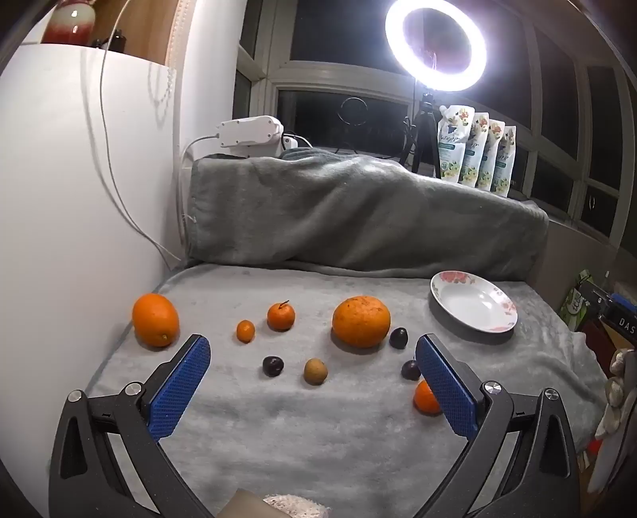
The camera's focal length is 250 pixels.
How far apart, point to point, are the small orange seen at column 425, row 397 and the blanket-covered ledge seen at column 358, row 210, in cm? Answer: About 30.6 cm.
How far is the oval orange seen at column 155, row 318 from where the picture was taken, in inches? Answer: About 9.6 in.
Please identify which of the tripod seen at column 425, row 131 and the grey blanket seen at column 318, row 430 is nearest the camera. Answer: The grey blanket.
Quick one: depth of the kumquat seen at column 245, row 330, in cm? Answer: About 28.8 cm.
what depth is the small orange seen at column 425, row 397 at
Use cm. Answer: About 20.2 cm.
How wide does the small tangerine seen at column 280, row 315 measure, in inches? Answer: About 1.5 in.
